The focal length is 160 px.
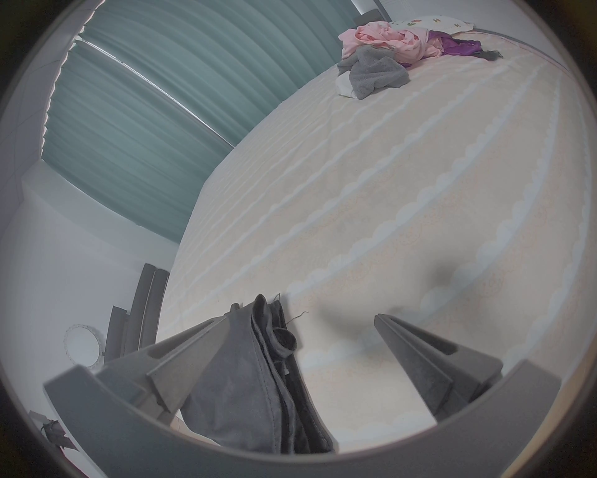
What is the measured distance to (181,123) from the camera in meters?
1.025

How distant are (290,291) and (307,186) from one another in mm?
159

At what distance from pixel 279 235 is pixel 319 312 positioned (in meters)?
0.128

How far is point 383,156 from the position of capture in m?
0.180

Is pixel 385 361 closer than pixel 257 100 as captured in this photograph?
Yes

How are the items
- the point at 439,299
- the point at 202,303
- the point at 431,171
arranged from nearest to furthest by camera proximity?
the point at 439,299
the point at 431,171
the point at 202,303

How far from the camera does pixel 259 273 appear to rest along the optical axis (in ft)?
0.751

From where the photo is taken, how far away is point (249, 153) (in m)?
0.625

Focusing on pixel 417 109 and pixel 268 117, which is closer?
pixel 417 109

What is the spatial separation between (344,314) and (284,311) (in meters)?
0.072

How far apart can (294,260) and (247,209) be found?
0.208 metres

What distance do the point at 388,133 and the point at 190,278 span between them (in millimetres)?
573

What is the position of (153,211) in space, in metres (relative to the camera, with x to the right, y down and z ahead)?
(-1.813, -0.342, 1.564)

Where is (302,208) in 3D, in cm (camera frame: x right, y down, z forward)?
(0.6, -4.5, 23.2)

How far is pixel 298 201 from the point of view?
0.803 feet

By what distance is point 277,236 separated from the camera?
239 mm

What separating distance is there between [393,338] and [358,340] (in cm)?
5.8

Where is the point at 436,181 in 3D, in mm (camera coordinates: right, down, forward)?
(138, -58, 125)

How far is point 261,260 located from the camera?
0.782 feet

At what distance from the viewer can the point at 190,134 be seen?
44.30 inches

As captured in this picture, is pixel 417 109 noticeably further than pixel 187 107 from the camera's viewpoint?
No

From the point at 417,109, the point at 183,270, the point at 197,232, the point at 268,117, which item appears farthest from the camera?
the point at 268,117

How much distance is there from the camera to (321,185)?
230 mm
